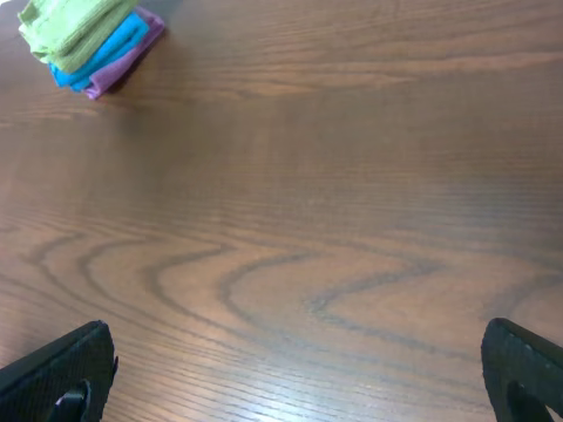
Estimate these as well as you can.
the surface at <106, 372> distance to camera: 9 centimeters.
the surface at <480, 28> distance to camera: 35 centimeters.
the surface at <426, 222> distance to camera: 31 centimeters.
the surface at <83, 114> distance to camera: 58 centimeters.
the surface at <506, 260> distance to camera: 27 centimeters.
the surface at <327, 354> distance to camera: 31 centimeters.
